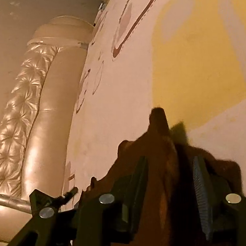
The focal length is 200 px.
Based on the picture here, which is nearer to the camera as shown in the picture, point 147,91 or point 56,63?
point 147,91

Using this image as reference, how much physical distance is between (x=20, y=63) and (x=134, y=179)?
5.487ft

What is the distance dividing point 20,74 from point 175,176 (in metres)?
1.559

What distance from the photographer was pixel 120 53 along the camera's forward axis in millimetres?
422

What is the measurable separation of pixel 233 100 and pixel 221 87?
0.60 inches

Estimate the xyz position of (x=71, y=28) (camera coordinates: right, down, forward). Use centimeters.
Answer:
(-48.3, -78.9, 156.1)

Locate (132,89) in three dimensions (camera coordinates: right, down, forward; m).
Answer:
(0.013, -0.048, 0.288)

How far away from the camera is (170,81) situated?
182mm

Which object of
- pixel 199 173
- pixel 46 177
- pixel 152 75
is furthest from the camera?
pixel 46 177

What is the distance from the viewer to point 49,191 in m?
1.047

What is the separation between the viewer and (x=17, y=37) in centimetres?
166.0

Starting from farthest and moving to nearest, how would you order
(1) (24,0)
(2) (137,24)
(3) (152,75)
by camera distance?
(1) (24,0)
(2) (137,24)
(3) (152,75)

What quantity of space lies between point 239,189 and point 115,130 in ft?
0.806

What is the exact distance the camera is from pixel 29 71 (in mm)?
1392

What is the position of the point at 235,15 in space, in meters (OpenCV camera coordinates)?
(0.074, -0.076, 0.110)

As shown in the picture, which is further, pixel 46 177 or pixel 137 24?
pixel 46 177

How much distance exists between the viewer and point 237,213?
0.201ft

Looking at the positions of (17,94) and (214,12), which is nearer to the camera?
(214,12)

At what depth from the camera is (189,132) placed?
0.140m

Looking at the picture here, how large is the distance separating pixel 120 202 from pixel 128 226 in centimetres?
1.2

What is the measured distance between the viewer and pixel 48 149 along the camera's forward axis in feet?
3.780

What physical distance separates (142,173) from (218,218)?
4.6 cm

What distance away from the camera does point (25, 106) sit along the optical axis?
50.10 inches
